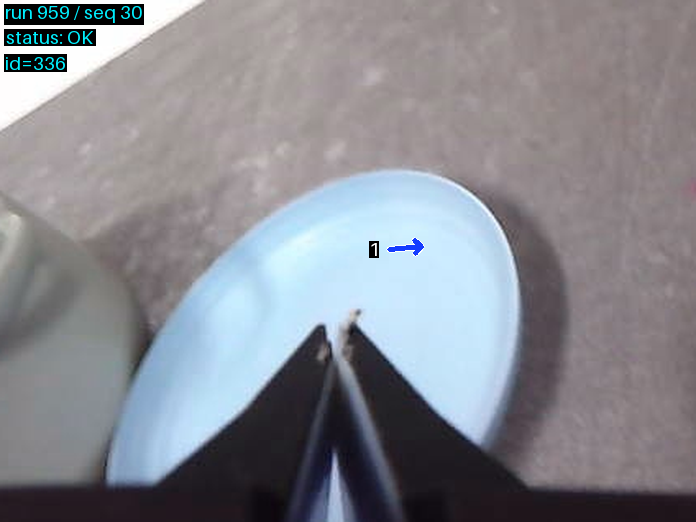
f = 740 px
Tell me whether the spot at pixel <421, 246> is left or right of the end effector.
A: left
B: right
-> B
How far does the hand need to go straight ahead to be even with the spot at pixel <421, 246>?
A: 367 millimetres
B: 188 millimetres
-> B
